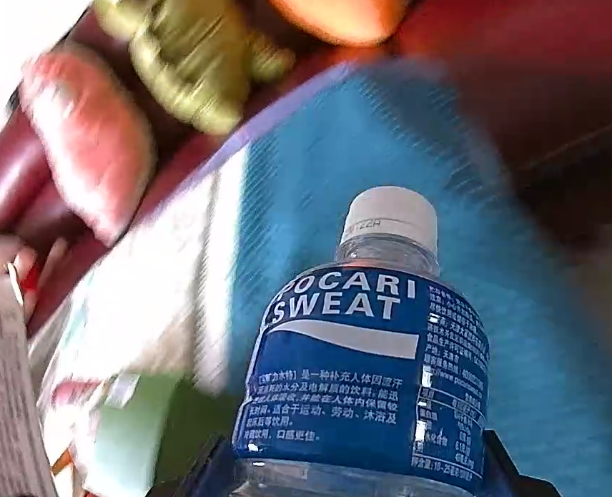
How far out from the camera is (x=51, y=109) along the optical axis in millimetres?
923

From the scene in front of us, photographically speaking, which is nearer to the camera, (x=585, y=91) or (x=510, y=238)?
(x=510, y=238)

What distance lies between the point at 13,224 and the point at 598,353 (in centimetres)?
156.8

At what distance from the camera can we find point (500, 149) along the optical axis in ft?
1.54

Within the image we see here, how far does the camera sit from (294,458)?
0.269 feet

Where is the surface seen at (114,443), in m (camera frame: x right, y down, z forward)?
(-0.141, 0.132, 0.271)

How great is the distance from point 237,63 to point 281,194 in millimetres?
502

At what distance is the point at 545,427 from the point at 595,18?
1.764 ft

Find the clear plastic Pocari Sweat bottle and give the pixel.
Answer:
(352, 478)

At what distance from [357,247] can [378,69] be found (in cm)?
47.3

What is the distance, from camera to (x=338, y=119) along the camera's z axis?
463 millimetres

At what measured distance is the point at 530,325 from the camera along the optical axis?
20.9 centimetres

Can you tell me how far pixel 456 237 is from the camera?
27.4 cm

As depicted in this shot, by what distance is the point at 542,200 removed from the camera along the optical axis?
0.56 meters

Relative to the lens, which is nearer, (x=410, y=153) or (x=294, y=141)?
(x=410, y=153)

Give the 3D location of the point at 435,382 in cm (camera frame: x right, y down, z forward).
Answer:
(2.8, 2.9, 8.9)

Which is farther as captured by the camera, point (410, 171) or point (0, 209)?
point (0, 209)

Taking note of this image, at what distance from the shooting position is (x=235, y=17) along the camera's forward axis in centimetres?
81.8
